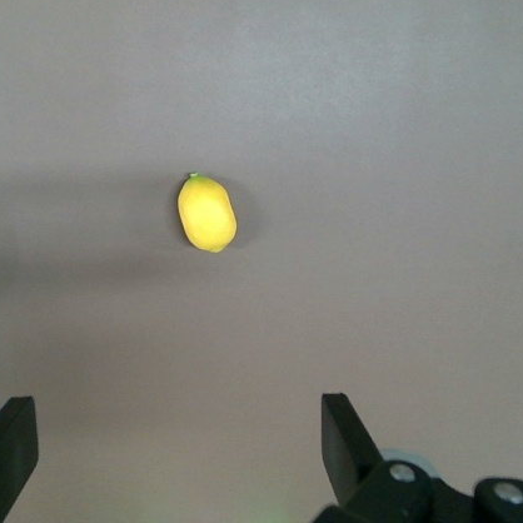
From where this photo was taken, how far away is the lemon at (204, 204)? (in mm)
I'd estimate 528mm.
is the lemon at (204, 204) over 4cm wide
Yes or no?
yes
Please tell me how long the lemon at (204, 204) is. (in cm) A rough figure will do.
It measures roughly 9cm.
